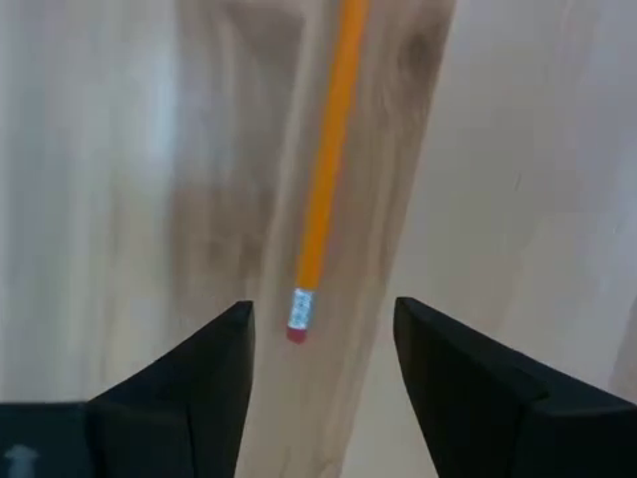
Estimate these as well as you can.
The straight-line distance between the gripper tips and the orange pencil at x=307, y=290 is 4 cm.
